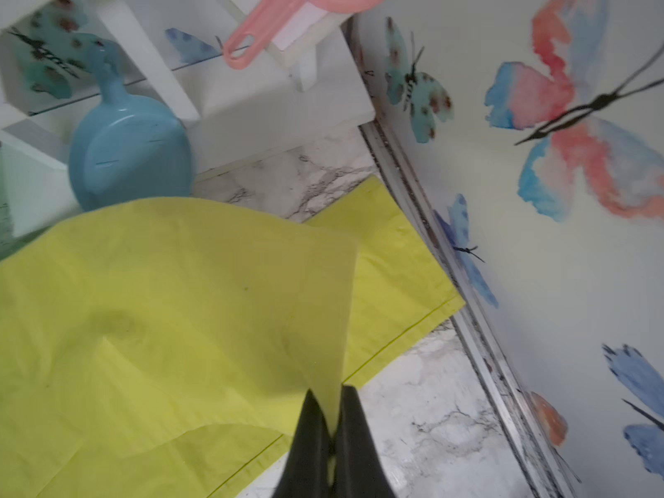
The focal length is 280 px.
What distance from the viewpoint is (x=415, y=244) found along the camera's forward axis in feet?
1.154

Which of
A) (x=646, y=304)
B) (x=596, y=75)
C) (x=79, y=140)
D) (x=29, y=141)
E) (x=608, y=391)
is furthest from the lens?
(x=79, y=140)

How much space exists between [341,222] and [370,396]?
193 mm

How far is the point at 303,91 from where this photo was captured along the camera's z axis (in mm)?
367

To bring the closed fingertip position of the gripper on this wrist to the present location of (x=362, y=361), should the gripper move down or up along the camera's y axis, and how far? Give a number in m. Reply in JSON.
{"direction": "down", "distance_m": 0.070}

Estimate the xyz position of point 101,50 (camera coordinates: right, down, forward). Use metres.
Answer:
(-0.283, -0.228, 0.332)

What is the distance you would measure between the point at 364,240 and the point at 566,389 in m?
0.250

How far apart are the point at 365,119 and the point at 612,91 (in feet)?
0.834

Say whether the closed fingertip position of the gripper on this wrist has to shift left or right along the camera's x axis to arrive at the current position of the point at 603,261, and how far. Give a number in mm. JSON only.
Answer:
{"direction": "right", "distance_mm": 195}

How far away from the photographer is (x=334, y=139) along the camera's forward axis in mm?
375

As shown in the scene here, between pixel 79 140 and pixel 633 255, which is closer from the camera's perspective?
pixel 633 255

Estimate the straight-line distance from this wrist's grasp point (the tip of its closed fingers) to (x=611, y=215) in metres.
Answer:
0.217

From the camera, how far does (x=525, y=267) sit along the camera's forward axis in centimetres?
28.0

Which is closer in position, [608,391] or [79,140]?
[608,391]

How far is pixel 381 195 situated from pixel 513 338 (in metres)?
0.228

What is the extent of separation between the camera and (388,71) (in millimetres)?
380

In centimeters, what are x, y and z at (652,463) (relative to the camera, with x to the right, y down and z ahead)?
(25.3, 15.8, 22.8)

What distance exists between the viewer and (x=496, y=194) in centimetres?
28.0

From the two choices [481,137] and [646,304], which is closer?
[646,304]

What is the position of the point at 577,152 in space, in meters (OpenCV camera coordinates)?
(0.164, -0.060, 0.192)

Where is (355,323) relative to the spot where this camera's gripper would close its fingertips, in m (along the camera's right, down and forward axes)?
(0.029, 0.031, 0.235)

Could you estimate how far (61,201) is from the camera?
1.074ft

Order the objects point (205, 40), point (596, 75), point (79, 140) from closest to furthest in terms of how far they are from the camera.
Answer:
1. point (596, 75)
2. point (79, 140)
3. point (205, 40)

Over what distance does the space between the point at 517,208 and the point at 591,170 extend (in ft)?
0.244

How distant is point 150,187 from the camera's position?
33.2 centimetres

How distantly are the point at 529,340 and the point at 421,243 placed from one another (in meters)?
0.153

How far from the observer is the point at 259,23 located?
0.673 ft
